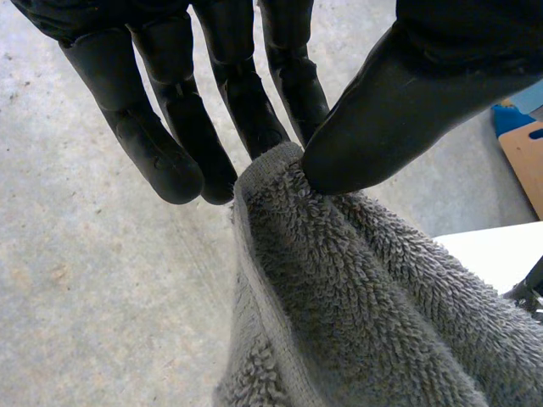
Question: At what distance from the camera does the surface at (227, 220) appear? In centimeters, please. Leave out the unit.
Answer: 79.6

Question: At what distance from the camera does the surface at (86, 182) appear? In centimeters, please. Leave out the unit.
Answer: 69.1

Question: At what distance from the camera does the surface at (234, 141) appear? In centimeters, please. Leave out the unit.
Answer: 84.2

